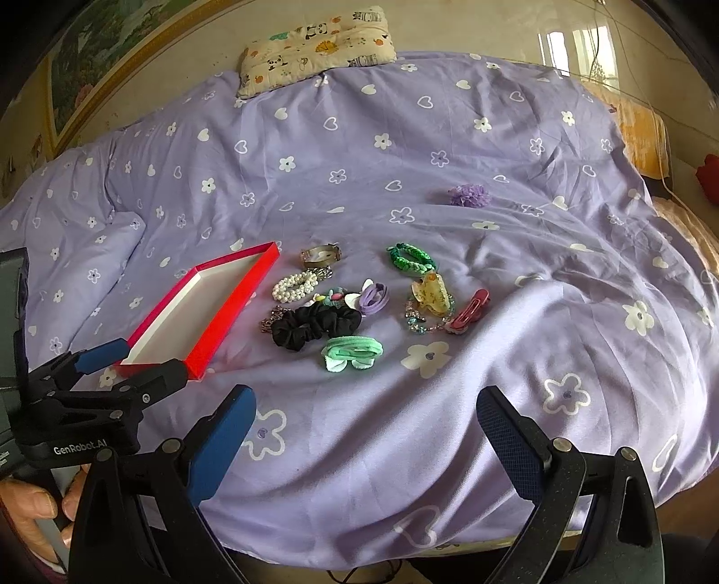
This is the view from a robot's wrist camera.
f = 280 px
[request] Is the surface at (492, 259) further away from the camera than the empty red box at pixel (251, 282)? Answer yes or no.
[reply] No.
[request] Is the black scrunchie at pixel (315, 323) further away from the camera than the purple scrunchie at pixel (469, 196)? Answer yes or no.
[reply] No.
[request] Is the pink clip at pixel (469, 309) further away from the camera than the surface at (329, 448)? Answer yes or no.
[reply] Yes.
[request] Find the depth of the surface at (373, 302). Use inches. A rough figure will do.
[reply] 11
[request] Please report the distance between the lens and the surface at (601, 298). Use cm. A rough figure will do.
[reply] 21
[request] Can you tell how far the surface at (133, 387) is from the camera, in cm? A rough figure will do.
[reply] 10
